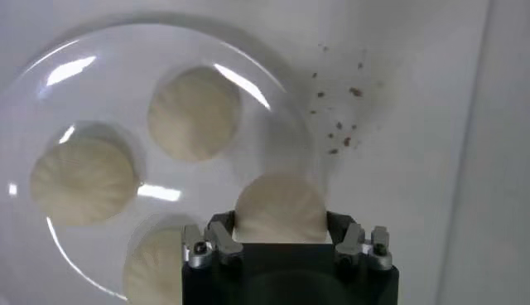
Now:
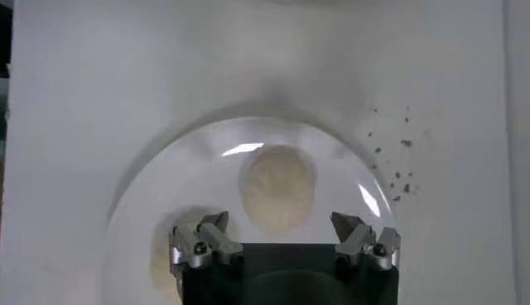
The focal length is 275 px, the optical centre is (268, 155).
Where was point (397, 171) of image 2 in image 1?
[339, 122]
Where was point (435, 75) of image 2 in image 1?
[402, 19]
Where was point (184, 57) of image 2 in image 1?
out of view
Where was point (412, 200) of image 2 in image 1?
[352, 157]
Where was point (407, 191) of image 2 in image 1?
[346, 144]
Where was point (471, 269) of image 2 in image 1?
[402, 237]
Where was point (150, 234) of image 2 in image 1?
[39, 146]
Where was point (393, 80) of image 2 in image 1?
[352, 17]
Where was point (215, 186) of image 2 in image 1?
[123, 104]
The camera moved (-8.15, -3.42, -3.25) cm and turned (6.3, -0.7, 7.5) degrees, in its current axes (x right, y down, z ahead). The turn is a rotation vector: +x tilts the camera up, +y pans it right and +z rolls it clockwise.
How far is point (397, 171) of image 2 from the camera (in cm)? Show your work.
Match in image 1: (339, 122)
Lens distortion: small
Corrected for the turn = (339, 122) rotated by (-6.3, 0.7, -7.5) degrees = (339, 143)
Parallax in x = 339 - 397 = -58 px
Pixels from centre = 339 - 268 = 71 px
Depth = (focal length * move right - pixels from centre * move ahead) / parallax = (275 * (-8.15) - 71 * (-3.25)) / (-58) = (-2241.25 - (-230.75)) / (-58) = -2010.5 / (-58) = 34.7 cm
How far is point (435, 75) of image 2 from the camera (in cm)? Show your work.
Match in image 1: (402, 19)
Lens distortion: small
Corrected for the turn = (402, 19) rotated by (-6.3, 0.7, -7.5) degrees = (383, 39)
Parallax in x = 383 - 435 = -52 px
Pixels from centre = 383 - 268 = 115 px
Depth = (focal length * move right - pixels from centre * move ahead) / parallax = (275 * (-8.15) - 115 * (-3.25)) / (-52) = (-2241.25 - (-373.75)) / (-52) = -1867.5 / (-52) = 35.9 cm
